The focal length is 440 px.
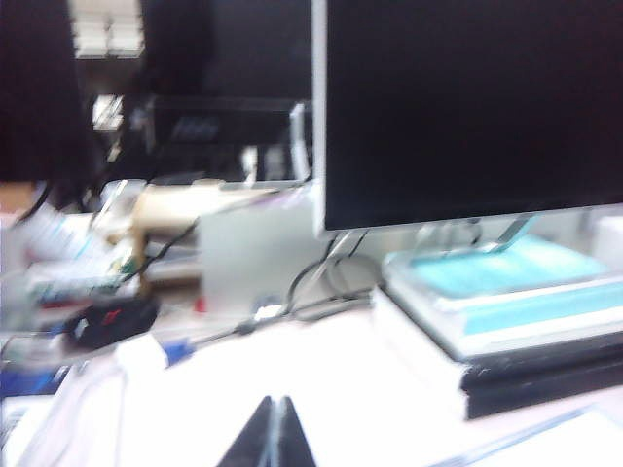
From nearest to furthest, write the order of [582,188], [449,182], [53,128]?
[449,182], [582,188], [53,128]

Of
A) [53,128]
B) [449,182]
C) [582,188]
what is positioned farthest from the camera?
[53,128]

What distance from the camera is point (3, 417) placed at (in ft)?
1.292

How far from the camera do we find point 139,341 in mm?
531

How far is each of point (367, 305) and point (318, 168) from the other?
306 millimetres

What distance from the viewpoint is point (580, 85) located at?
1.582 feet

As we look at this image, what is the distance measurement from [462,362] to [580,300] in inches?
6.69

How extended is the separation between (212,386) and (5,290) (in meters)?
0.265

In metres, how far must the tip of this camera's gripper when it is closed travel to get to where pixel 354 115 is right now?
0.348

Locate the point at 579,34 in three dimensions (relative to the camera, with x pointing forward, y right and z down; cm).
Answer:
(46.1, 27.0, -20.9)

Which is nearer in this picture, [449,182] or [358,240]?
[449,182]

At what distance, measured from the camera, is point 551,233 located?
0.784 metres

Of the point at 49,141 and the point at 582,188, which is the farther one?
the point at 49,141

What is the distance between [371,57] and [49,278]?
47.9 centimetres

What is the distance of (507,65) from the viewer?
0.443 meters

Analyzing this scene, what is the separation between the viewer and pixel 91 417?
0.430 metres

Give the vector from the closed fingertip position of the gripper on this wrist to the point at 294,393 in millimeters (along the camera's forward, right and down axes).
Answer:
(377, -18, 132)

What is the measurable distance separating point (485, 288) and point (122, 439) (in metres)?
0.402

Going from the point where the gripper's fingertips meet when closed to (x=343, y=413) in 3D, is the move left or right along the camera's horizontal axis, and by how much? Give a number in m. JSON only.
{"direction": "right", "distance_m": 0.033}

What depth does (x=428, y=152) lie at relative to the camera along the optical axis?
44.6 cm

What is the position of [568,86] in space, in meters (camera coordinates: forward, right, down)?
(0.477, 0.268, -0.160)

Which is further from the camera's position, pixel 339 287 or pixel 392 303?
pixel 339 287

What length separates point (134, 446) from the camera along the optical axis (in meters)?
0.398

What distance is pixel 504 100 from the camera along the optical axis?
0.456 m

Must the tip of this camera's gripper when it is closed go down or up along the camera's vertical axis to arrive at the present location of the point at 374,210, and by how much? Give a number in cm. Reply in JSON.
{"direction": "up", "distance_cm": 6.2}

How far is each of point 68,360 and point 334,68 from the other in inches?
17.04

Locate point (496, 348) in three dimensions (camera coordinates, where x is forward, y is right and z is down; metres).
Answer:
(0.469, 0.187, 0.121)
